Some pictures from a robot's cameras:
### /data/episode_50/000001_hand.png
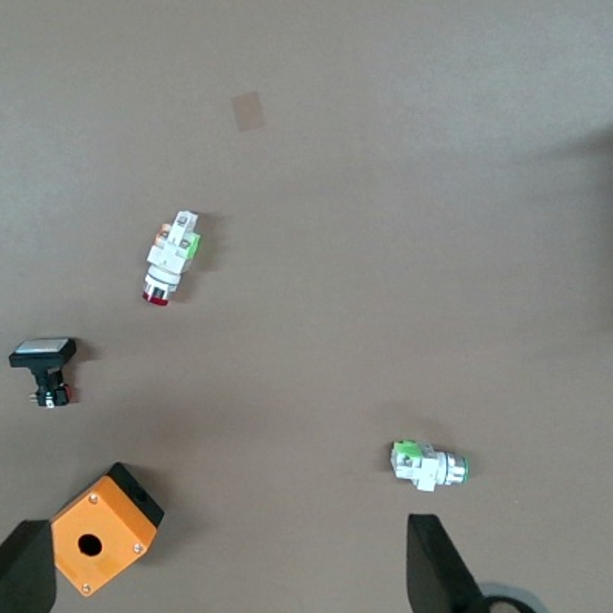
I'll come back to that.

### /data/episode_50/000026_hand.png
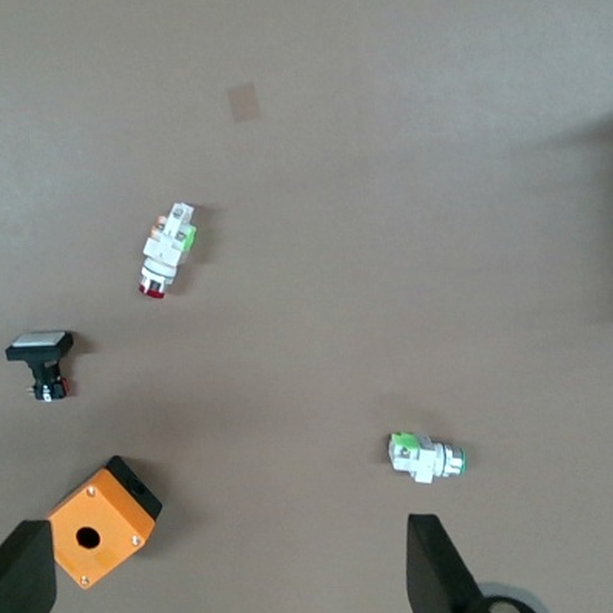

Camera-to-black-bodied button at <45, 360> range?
52.4 cm
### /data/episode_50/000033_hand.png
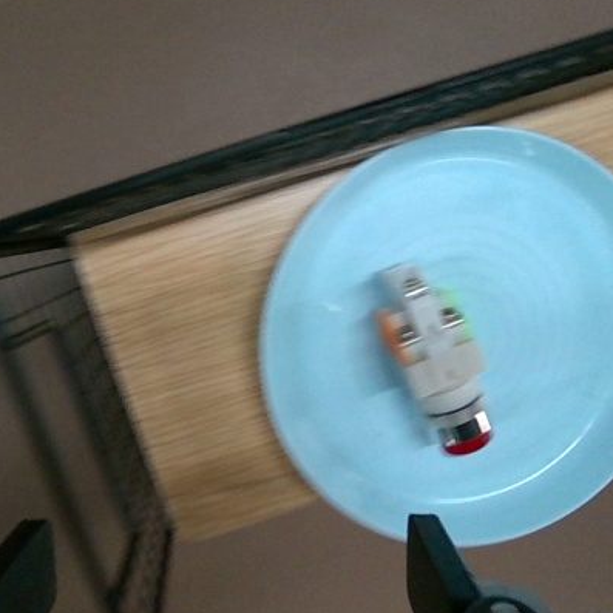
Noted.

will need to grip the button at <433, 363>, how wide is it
3.3 cm
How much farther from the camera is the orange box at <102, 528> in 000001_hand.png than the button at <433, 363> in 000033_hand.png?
26.6 cm
